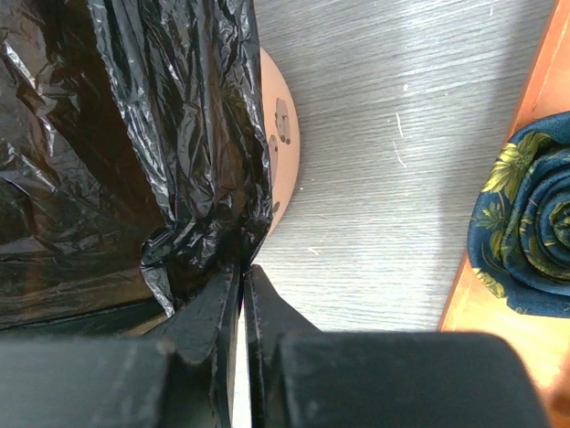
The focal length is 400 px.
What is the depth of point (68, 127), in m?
0.11
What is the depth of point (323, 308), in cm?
32.3
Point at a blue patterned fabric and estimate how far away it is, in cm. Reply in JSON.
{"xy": [555, 219], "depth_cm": 20.9}
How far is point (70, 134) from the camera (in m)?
0.11
